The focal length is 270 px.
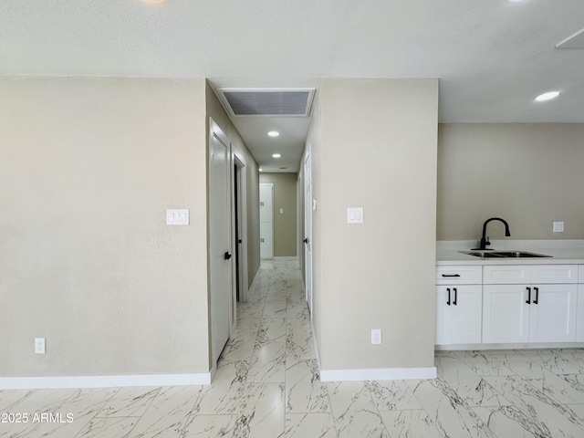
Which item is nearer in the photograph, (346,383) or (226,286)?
(346,383)

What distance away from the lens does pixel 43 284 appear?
1959 mm

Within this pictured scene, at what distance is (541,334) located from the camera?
2.36 meters

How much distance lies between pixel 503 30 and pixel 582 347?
9.49 feet

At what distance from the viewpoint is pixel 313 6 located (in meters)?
1.30

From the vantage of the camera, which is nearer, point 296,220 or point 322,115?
point 322,115

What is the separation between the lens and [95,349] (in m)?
1.99

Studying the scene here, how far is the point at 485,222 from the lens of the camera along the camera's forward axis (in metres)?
2.88

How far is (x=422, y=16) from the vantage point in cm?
138

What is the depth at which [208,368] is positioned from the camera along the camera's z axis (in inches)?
79.9

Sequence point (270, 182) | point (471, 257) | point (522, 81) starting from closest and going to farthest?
point (522, 81)
point (471, 257)
point (270, 182)

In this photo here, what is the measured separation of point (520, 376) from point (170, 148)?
3.26 meters

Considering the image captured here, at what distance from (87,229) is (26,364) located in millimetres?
1098

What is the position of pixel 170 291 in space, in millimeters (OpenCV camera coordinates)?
(-922, 549, 2006)

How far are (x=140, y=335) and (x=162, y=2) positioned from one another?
2108mm

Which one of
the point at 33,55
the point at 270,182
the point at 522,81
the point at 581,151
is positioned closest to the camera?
the point at 33,55

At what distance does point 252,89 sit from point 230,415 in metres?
2.37

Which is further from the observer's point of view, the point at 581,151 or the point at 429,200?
the point at 581,151

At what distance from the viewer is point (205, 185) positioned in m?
2.00

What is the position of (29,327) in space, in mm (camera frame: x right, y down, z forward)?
(-1938, 799, 1959)

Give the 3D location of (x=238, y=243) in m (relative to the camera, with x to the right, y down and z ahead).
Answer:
(-0.73, 0.33, 3.63)

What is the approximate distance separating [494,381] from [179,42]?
3227mm

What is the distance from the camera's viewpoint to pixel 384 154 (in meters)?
2.03
